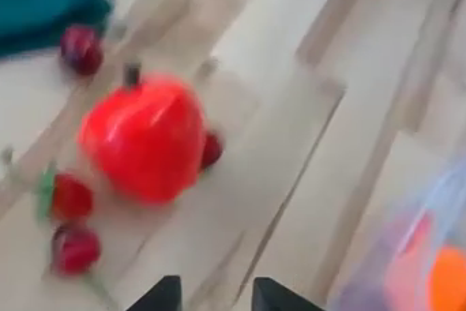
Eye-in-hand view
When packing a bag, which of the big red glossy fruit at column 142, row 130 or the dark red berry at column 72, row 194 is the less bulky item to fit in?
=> the dark red berry
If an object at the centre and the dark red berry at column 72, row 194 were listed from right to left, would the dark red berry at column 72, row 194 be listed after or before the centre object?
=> after
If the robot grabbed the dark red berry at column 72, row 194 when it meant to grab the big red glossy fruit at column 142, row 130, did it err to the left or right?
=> left
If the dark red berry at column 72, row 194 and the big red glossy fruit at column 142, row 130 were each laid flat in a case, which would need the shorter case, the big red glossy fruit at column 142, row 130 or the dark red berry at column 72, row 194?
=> the dark red berry
